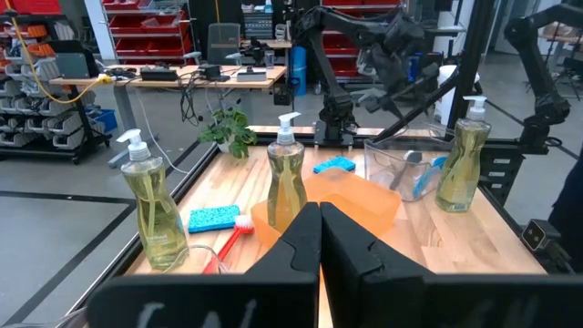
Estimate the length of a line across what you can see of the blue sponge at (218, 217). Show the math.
Actual span ≈ 9.9 cm
Edge pixels: (189, 221), (237, 215)
Span in the image = √((237 - 189)² + (221 - 215)²) = 48 px
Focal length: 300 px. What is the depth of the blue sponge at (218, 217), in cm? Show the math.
Depth = focal length × actual span / span in the image = 300 × 9.9 / 48 = 61.9 cm
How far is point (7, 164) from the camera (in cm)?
270.6
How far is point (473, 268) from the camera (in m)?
0.509
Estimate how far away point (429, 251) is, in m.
0.546
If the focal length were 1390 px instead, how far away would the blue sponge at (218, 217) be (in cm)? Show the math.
Depth = focal length × actual span / span in the image = 1390 × 9.9 / 48 = 286.7 cm
